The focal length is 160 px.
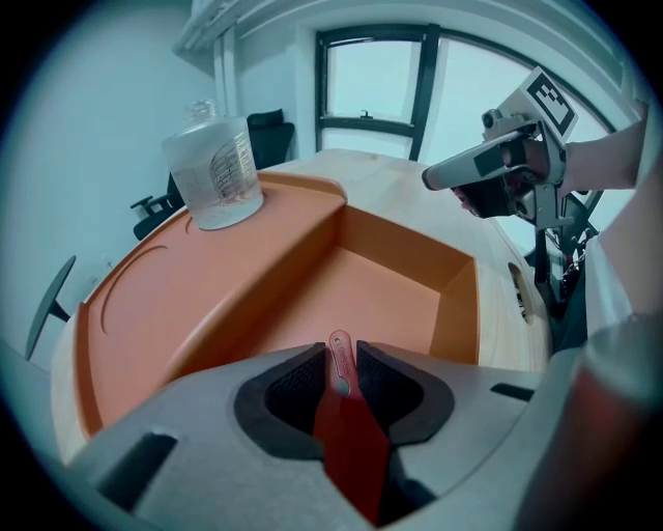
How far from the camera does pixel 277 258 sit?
0.284 ft

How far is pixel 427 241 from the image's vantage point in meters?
0.118

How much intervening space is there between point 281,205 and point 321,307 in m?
0.093

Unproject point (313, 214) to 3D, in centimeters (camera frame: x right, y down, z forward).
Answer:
(-1.8, -3.9, 11.6)

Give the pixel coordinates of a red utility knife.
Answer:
(344, 415)

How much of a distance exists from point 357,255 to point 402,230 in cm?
5.9

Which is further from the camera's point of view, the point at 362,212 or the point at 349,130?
the point at 349,130

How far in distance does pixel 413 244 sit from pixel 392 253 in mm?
25

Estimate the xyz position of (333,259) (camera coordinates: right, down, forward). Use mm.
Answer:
(-4, -6, 167)

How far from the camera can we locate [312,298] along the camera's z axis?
0.136 metres

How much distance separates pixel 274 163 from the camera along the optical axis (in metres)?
1.081

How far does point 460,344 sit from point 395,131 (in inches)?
58.91

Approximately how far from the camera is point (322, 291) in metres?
0.141

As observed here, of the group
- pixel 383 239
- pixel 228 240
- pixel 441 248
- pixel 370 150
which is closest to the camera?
pixel 228 240

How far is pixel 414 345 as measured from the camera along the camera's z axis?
0.369 ft

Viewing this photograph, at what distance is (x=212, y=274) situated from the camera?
0.076 meters

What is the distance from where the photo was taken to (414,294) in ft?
0.470

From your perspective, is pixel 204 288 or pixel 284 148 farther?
pixel 284 148
